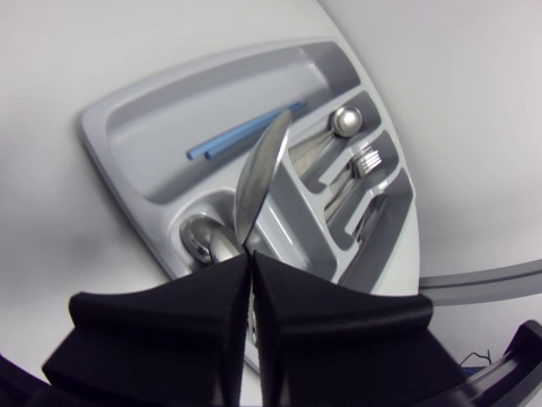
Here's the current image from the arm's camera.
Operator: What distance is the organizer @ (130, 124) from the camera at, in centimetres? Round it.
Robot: 17 cm
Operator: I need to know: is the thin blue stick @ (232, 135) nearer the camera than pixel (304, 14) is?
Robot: Yes
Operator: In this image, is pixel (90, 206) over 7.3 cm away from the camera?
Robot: Yes
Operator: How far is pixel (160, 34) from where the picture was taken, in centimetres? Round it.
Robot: 20 cm
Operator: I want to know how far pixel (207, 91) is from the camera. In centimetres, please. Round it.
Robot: 22 cm
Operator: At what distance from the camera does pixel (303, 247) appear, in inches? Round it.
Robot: 10 in
